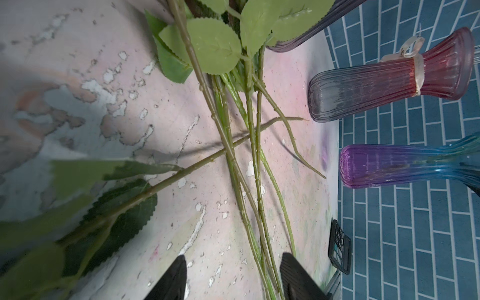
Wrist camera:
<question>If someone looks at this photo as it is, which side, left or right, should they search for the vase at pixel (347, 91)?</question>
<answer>right</answer>
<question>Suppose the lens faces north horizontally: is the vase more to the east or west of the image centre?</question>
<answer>east</answer>
